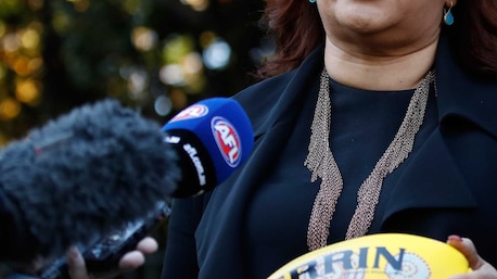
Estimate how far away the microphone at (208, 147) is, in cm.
260.4
